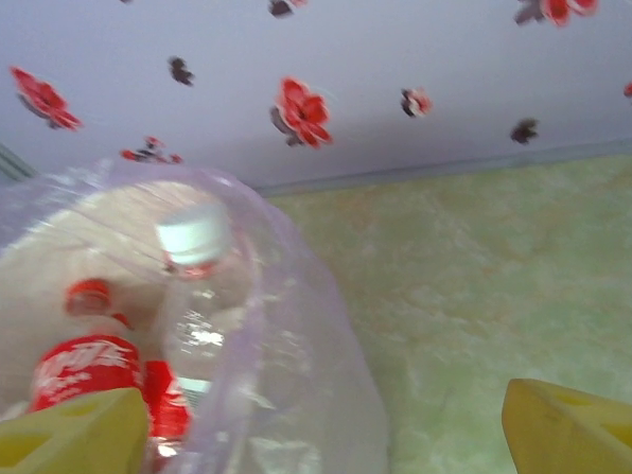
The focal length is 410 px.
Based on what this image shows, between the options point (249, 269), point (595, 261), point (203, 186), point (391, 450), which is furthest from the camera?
point (595, 261)

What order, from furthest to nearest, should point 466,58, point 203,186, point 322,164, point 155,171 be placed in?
1. point 322,164
2. point 466,58
3. point 155,171
4. point 203,186

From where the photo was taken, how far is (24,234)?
0.29 meters

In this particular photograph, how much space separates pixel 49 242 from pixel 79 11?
1.214 ft

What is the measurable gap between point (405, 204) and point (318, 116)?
0.564ft

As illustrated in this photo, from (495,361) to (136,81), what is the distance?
586 mm

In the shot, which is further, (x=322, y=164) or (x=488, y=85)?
(x=322, y=164)

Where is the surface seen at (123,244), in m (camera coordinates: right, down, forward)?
(-0.151, 0.006, 0.322)

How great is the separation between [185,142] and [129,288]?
387mm

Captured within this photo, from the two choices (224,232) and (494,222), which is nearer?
(224,232)

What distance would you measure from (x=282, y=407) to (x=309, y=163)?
1.770ft

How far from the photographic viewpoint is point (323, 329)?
181 millimetres

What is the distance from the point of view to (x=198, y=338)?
7.57 inches

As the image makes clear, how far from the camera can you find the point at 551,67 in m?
0.46

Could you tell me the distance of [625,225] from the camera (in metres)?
0.44

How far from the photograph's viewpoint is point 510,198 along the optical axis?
50.8 cm

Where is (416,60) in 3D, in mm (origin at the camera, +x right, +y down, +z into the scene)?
(118, -207, 486)

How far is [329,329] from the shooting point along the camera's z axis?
184 mm

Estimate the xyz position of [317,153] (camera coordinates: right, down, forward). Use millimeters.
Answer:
(2, -128, 635)

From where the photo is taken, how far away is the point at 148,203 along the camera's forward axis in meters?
0.28

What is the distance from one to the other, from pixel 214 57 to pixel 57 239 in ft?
1.09

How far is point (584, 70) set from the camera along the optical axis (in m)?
0.46

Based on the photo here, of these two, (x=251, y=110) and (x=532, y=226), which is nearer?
(x=532, y=226)
